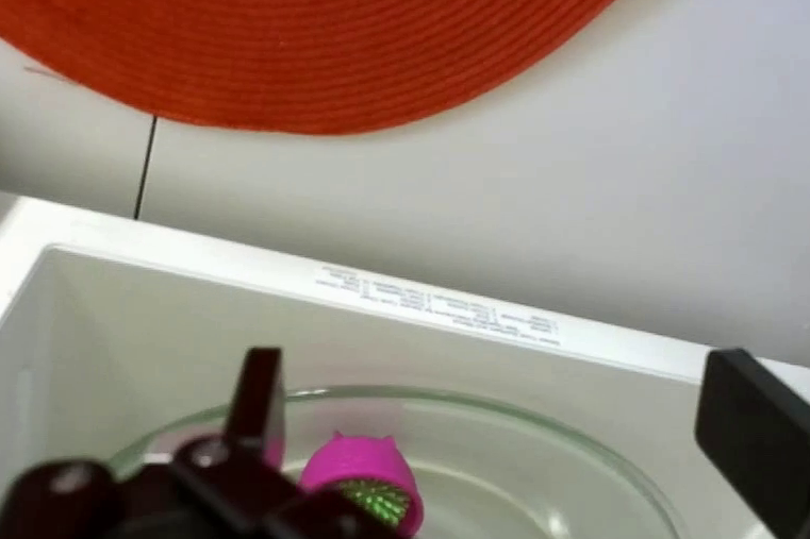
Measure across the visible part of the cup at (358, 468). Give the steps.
Actual size ≈ 5.3 cm
Opposite edges: (317, 449), (421, 498)
Size in the image = sqrt((421 - 317)^2 + (498 - 449)^2) = 115 px
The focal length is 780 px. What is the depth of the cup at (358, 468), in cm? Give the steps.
Depth = focal length * actual size / size in the image = 780 * 5.3 / 115 = 35.9 cm
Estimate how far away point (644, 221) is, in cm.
38.8
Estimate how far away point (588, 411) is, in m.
0.39
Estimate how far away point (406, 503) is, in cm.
35.5
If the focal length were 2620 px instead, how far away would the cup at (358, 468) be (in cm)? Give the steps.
Depth = focal length * actual size / size in the image = 2620 * 5.3 / 115 = 120.7 cm
